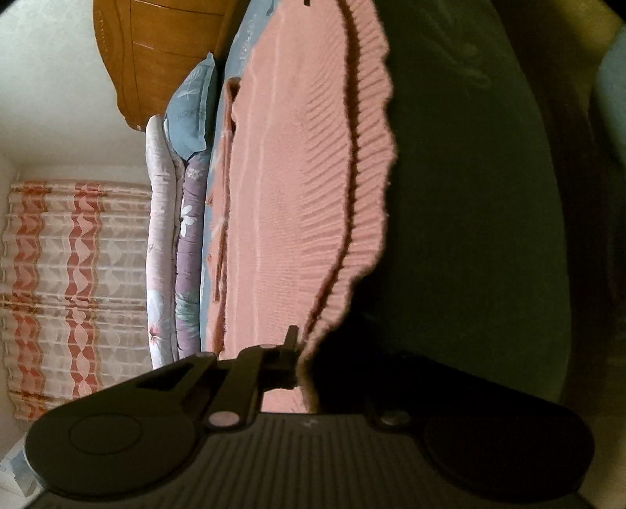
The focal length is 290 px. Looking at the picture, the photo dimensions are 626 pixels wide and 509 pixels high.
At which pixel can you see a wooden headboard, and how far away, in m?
[157,51], 0.848 m

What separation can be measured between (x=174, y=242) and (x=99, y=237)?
1.767 m

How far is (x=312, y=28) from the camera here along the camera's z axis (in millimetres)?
154

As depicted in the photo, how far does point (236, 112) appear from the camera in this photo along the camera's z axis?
385 millimetres

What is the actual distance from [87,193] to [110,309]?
109.0 cm

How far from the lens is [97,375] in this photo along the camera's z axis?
6.451ft

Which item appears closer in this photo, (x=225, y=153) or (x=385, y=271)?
(x=385, y=271)

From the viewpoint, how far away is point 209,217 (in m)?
0.807

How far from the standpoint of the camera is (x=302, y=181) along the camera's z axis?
153 millimetres

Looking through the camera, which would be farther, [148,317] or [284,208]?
[148,317]

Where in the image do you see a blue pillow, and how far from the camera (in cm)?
(192, 110), 88.1 cm

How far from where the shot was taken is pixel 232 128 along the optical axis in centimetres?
40.6

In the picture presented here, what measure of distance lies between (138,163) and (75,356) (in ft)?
6.210

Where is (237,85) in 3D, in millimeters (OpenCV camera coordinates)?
(-119, -291, 402)

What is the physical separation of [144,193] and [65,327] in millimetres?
1458

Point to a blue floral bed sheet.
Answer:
(240, 51)

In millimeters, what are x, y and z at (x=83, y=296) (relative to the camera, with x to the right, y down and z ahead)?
(-2008, 291, 1997)

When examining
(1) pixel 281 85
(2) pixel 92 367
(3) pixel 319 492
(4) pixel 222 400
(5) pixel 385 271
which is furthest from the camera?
(2) pixel 92 367

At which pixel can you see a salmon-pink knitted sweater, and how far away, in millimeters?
[286, 188], 176 millimeters

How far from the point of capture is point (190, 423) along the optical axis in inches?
2.20

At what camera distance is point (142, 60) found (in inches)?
35.48
